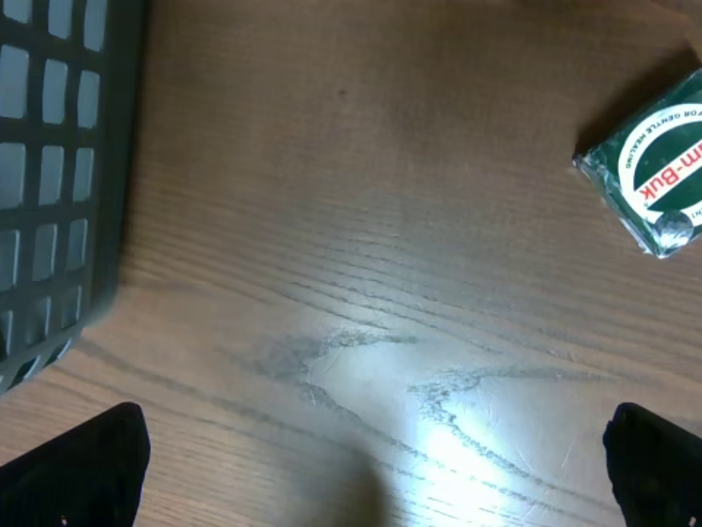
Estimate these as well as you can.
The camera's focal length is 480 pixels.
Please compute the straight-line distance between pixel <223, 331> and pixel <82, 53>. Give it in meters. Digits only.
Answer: 0.165
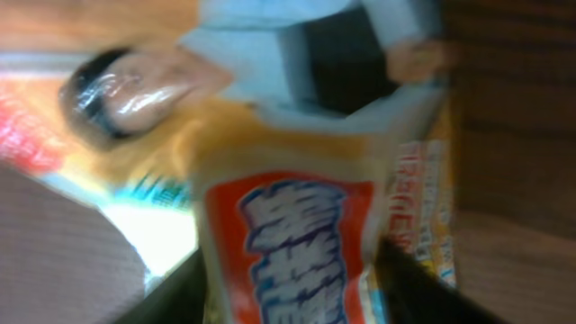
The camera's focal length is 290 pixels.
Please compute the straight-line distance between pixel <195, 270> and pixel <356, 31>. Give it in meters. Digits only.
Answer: 0.087
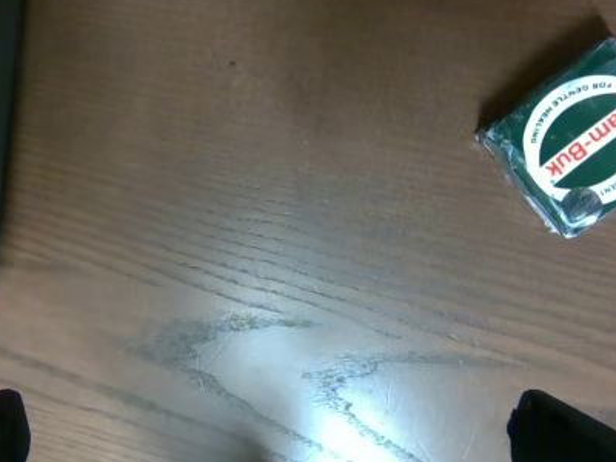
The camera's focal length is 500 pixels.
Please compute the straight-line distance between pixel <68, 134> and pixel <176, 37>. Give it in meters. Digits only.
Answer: 0.082
